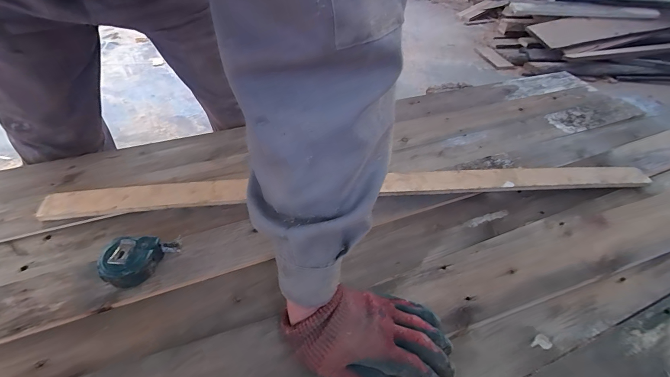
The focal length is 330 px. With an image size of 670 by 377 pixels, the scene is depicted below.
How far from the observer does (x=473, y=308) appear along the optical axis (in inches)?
16.12

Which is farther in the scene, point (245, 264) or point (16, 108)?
point (16, 108)

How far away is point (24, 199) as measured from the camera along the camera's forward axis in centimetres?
51.1

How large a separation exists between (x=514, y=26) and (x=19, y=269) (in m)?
2.858

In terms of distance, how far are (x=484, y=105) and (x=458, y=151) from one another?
216 mm

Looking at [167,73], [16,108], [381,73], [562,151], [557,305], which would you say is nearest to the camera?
[381,73]

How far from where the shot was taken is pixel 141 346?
37.8 centimetres

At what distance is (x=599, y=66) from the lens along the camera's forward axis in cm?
185.7

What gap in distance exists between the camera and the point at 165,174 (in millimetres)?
566

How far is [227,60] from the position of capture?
216mm

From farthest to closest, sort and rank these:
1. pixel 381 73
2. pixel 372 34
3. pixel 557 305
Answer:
pixel 557 305, pixel 381 73, pixel 372 34

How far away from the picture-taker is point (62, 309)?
39.5cm

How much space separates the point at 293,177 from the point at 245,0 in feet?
0.398

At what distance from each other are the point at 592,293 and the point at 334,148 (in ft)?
1.451

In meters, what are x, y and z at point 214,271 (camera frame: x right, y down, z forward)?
(-0.164, 0.112, 0.447)

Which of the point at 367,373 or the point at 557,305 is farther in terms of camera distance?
the point at 557,305

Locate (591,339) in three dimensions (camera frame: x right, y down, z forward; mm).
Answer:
(321, 188, 410)

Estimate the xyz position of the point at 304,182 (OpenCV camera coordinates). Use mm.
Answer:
(-24, -5, 257)

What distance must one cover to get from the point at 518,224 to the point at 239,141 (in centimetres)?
51.8

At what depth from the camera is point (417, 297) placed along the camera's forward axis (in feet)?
1.354

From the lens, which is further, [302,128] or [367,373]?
[367,373]

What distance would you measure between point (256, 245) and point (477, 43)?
8.365 feet

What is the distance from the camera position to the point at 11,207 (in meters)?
0.499
